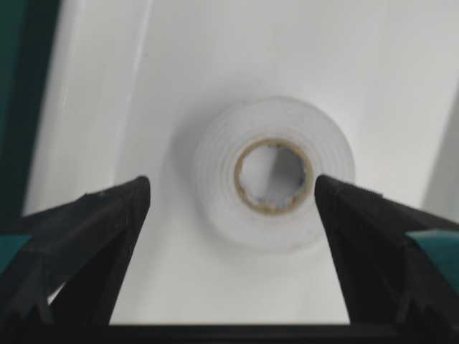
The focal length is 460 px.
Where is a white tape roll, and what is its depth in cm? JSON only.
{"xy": [263, 152], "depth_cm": 22.5}
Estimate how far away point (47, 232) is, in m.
0.103
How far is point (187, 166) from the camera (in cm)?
23.6
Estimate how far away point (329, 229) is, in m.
0.147
